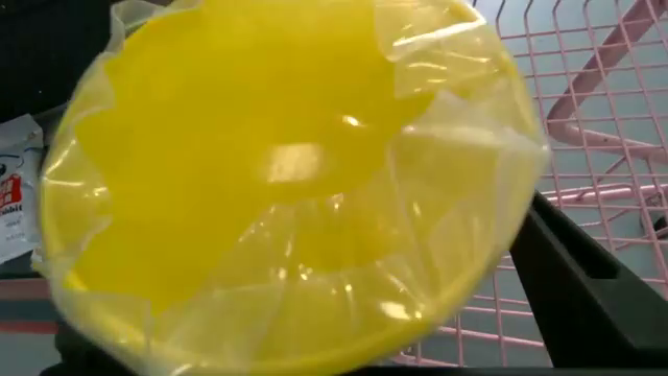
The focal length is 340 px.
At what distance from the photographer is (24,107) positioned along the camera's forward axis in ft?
2.01

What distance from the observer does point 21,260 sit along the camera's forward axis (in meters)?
0.49

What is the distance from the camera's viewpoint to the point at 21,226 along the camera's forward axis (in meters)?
0.49

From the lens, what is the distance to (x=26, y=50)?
49.3 cm

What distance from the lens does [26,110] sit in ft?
2.03

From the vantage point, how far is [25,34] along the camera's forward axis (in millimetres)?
466

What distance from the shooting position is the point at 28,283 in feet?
1.59

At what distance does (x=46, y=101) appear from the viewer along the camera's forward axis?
597 millimetres
